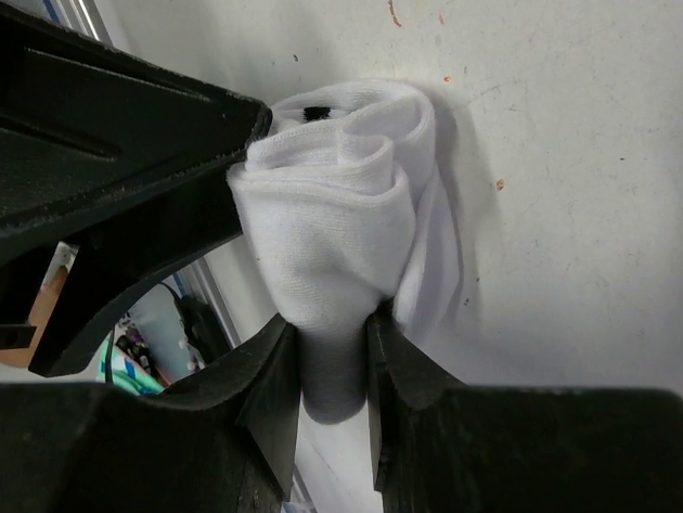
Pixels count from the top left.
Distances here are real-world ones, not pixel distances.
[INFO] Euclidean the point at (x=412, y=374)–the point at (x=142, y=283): 122 millimetres
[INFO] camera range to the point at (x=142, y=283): 164 millimetres
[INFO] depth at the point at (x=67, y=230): 104 millimetres
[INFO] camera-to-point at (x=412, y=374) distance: 82 millimetres
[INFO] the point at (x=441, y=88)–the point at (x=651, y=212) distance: 52 millimetres
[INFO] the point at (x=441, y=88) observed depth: 100 millimetres
